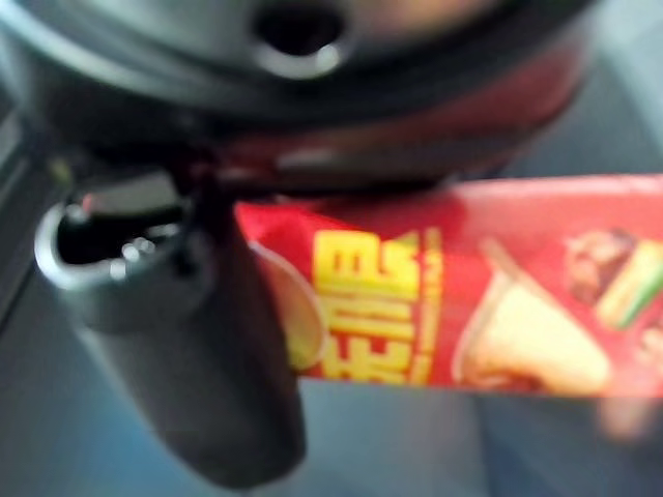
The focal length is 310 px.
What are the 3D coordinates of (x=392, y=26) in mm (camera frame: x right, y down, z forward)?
(8, -31, 42)

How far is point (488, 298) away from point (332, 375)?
0.168ft

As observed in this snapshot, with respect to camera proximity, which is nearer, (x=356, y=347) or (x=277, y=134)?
(x=277, y=134)

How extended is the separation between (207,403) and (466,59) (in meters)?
0.09

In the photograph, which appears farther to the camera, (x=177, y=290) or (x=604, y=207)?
(x=604, y=207)

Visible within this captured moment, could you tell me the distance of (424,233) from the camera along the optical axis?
0.09 metres

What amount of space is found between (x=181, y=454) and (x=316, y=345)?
44mm

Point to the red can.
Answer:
(447, 285)

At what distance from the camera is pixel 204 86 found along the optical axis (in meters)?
0.04

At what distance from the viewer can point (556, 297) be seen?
0.09 m

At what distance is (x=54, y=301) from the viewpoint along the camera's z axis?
280 millimetres

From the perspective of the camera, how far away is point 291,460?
0.316ft

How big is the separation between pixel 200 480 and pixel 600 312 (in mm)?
263

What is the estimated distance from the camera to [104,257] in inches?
2.39

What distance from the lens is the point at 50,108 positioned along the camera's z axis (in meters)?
0.04

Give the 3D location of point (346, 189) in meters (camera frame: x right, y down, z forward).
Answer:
(0.004, -0.019, 0.084)

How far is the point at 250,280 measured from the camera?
0.236ft
